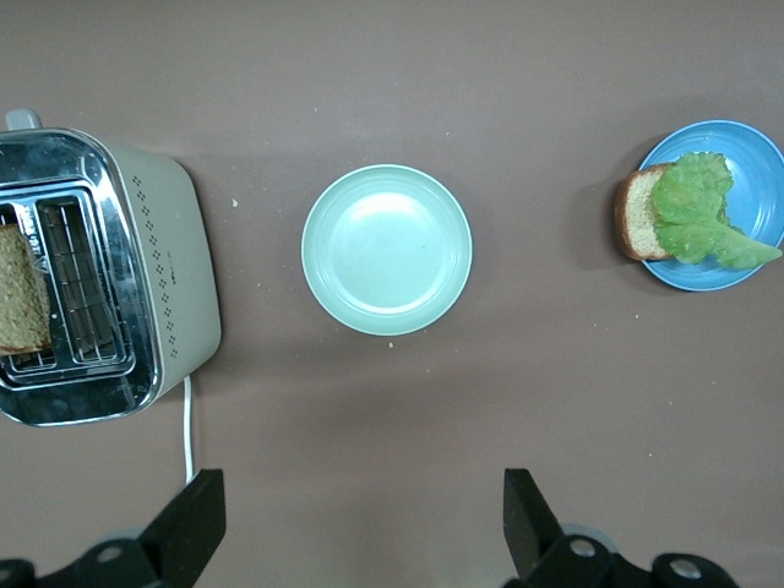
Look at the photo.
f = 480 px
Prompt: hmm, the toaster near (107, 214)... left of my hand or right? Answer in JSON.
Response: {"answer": "left"}

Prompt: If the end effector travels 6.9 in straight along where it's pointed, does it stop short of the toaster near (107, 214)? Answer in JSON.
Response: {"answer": true}

